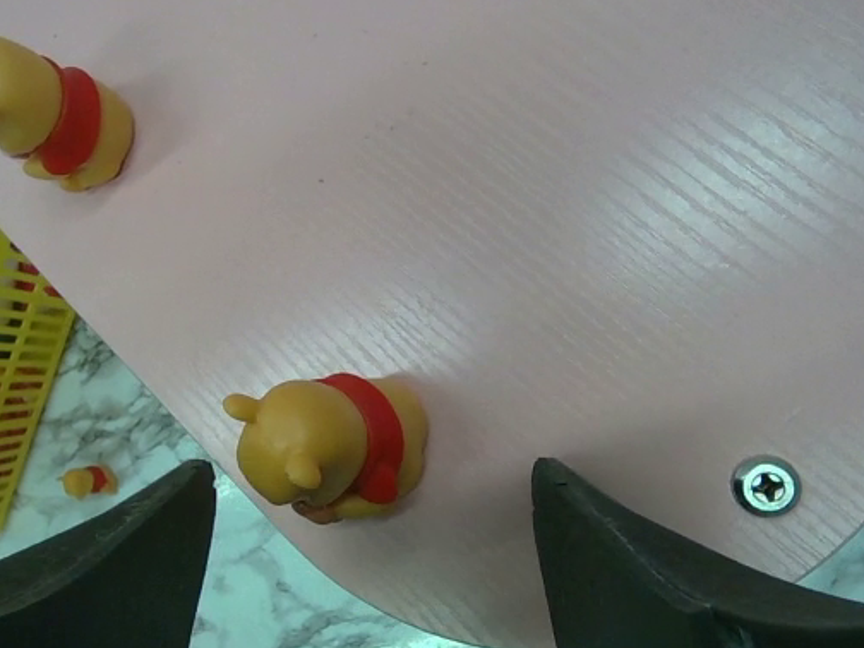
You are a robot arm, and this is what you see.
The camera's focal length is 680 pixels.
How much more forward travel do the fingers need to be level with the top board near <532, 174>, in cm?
Approximately 5.2 cm
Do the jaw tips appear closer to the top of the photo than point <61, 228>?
No
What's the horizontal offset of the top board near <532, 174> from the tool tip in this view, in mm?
37 mm to the right
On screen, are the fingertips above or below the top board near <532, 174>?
Below
